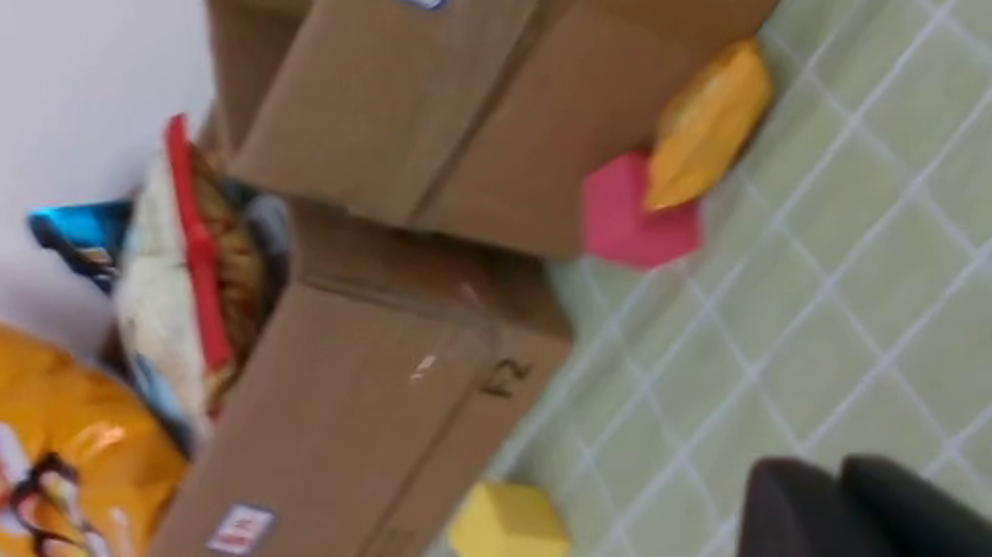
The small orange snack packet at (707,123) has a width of 3.4 centimeters.
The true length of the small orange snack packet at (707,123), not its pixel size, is 7.6 centimeters.
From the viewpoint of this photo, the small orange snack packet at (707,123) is 49.0 centimeters away.
